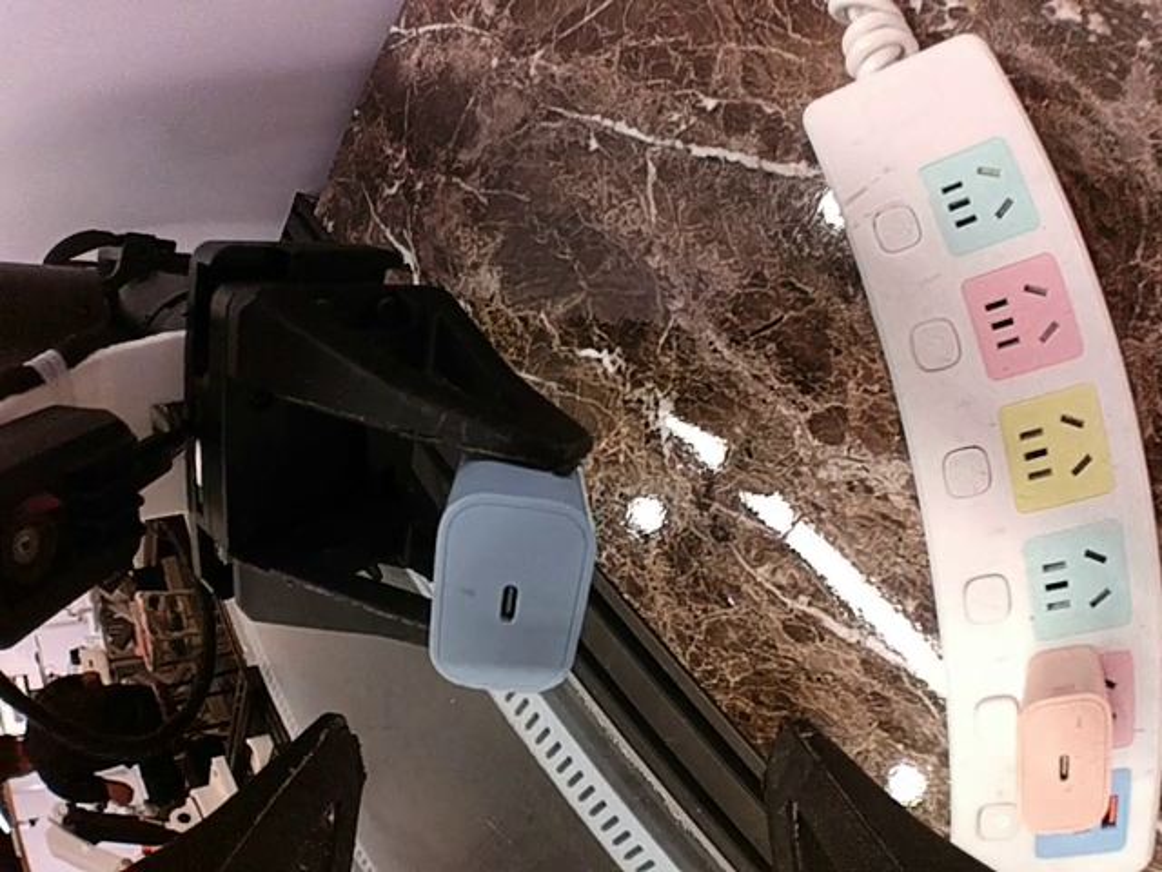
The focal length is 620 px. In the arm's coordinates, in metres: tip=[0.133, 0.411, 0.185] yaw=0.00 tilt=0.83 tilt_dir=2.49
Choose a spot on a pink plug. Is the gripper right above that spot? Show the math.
Pink plug: at (1066, 716)
Spot straight below the gripper: (857, 575)
Gap right in the image ≈ 0.083 m
Gap up in the image ≈ -0.020 m
Image right, in the arm's axes = (cos(yaw), sin(yaw)) = (cos(0.00), sin(0.00)) = (1.000, 0.000)
Image up, in the arm's axes = (-sin(yaw), cos(yaw)) = (0.000, 1.000)
Move = gap right × image right + gap up × image up = 0.083 × (1.000, 0.000) + (-0.020) × (0.000, 1.000) = (0.083, -0.020) m
Target = tip + move = (0.133, 0.411) + (0.083, -0.020) = (0.216, 0.391) m
Length of the move = √(0.083² + (-0.020)²) = 0.085 m
Lined up (within 0.02 m)? 0.085 ≥ 0.02, so no
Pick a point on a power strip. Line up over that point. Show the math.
Power strip: at (999, 340)
Spot straight below the gripper: (857, 575)
Gap right in the image ≈ 0.058 m
Gap up in the image ≈ 0.082 m
Image right, in the arm's axes = (cos(yaw), sin(yaw)) = (cos(0.00), sin(0.00)) = (1.000, 0.000)
Image up, in the arm's axes = (-sin(yaw), cos(yaw)) = (0.000, 1.000)
Move = gap right × image right + gap up × image up = 0.058 × (1.000, 0.000) + 0.082 × (0.000, 1.000) = (0.058, 0.082) m
Target = tip + move = (0.133, 0.411) + (0.058, 0.082) = (0.191, 0.493) m
Length of the move = √(0.058² + 0.082²) = 0.100 m
Already lined up (within 0.02 m)? 0.100 ≥ 0.02, so no
